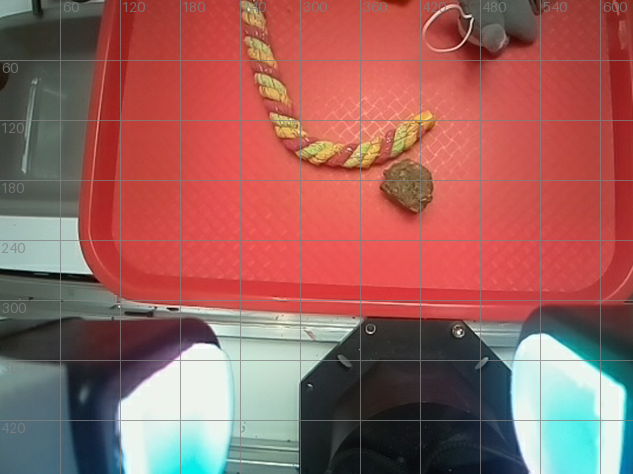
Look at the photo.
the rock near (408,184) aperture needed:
3.6 cm
